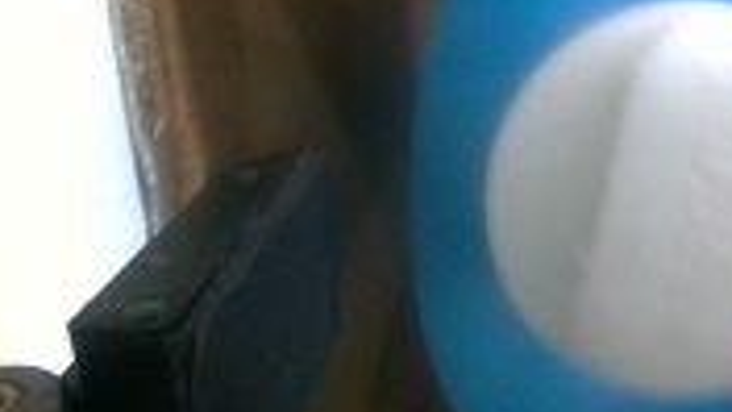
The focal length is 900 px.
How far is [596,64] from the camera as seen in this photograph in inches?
3.46

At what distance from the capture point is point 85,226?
0.298 m

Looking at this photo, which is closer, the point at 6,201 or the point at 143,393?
the point at 143,393

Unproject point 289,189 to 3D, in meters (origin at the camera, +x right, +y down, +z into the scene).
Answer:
(-0.007, -0.002, 0.090)

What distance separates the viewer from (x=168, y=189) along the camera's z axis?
9.5 centimetres

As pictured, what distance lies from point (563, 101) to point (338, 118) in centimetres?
8.9

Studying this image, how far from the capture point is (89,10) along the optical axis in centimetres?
27.9

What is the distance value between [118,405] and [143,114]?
37mm

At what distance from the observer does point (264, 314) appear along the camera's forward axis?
0.081m

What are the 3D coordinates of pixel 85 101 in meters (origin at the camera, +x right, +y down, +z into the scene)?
(-0.082, -0.032, 0.287)

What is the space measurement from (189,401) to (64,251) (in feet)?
0.804

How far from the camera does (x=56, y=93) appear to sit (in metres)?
0.289

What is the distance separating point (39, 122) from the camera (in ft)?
0.962

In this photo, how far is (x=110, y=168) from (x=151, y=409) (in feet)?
0.751

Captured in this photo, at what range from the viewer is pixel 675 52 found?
0.085 meters
